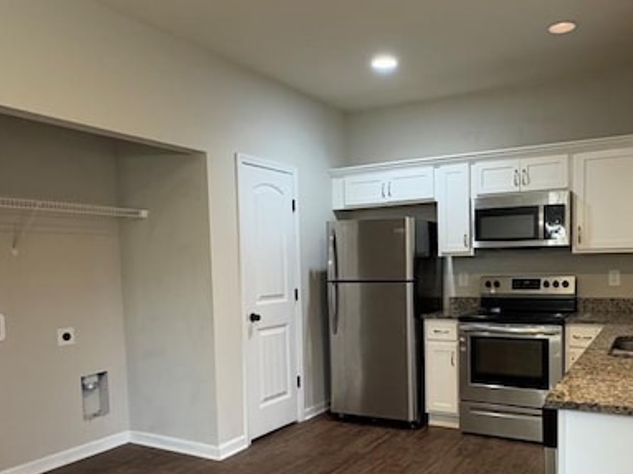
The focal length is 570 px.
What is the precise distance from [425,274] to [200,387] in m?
1.87

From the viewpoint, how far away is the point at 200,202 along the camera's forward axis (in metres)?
3.80

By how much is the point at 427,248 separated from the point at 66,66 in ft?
8.81

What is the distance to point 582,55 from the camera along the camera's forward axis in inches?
152

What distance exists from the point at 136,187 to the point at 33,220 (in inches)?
27.4

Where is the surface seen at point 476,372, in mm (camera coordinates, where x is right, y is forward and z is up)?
(1169, 3975, -987)

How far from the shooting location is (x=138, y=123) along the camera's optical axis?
11.0 feet

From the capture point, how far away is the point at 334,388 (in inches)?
179

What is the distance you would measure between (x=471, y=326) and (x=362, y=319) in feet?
2.84

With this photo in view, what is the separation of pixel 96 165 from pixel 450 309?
286cm

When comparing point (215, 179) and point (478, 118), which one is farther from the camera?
point (478, 118)

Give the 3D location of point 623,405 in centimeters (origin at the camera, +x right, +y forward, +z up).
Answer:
(87, 150, -48)

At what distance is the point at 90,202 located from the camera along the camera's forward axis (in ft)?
13.3

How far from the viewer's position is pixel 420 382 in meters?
4.29

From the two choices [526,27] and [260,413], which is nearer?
[526,27]

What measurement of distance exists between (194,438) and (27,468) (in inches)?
38.9

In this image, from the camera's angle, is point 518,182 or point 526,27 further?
point 518,182

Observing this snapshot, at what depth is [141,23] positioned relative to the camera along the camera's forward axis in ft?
11.3

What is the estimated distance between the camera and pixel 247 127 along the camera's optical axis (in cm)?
414

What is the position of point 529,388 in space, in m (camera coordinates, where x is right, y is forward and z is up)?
(1.49, 3.76, -1.06)

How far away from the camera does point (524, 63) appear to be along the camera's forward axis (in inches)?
158
